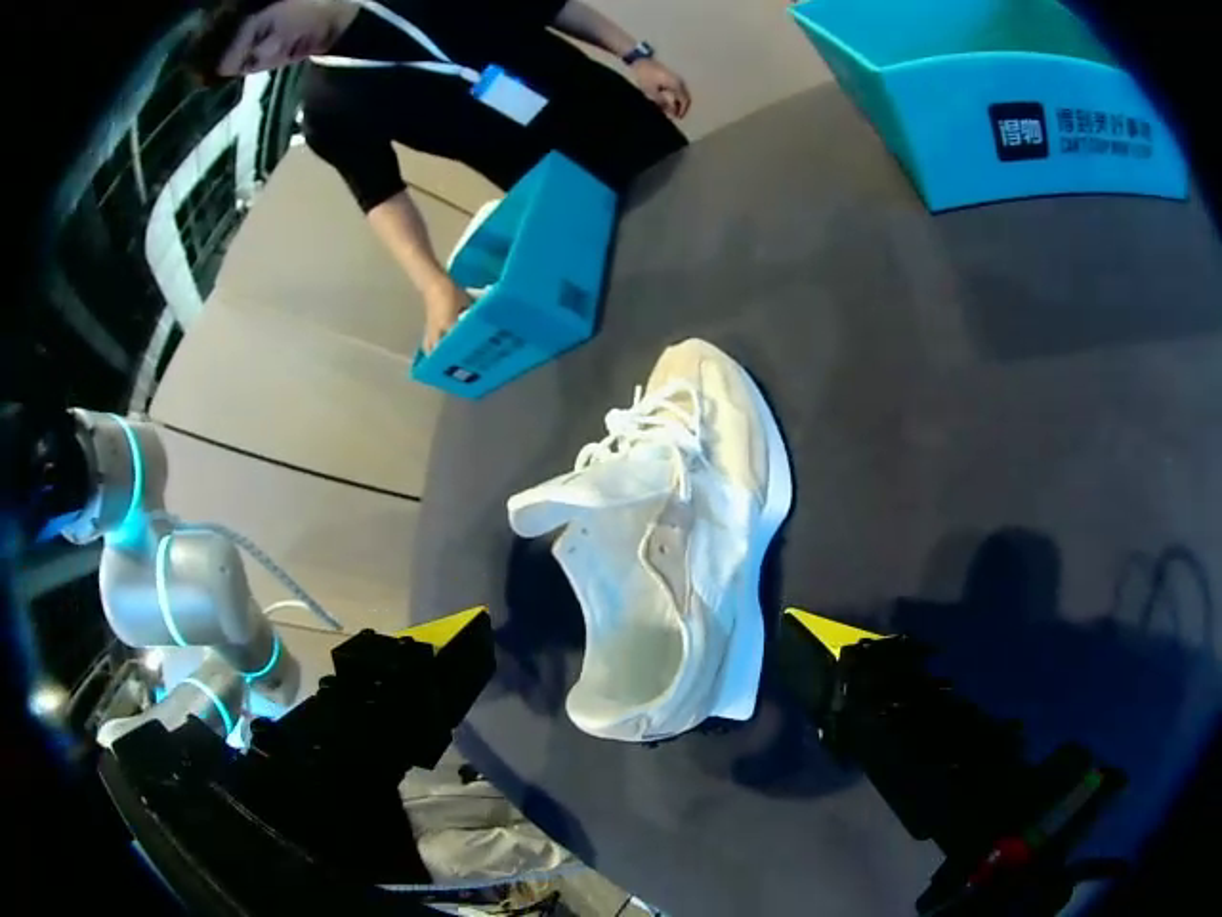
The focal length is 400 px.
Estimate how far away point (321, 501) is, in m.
1.227
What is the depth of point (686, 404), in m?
0.263
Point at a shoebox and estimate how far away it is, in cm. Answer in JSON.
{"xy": [531, 258], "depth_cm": 42.3}
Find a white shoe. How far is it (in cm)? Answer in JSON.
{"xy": [673, 507], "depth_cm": 21.0}
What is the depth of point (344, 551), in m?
1.339
